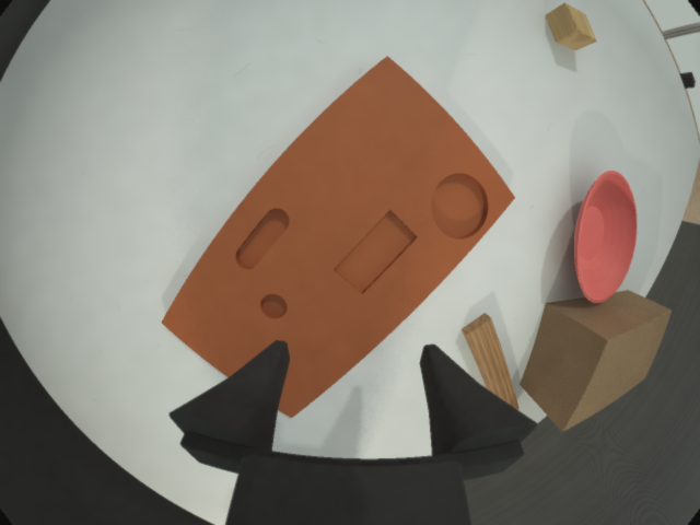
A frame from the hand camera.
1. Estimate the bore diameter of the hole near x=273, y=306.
1.5 cm.
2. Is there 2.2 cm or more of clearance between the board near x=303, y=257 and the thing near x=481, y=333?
Yes.
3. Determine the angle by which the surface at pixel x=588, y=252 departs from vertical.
89 degrees.
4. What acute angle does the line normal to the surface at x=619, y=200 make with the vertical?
42 degrees.
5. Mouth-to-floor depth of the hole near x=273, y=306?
0.6 cm.
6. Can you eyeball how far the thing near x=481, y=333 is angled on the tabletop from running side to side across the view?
58 degrees.
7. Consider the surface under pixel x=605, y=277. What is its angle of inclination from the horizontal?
41 degrees.
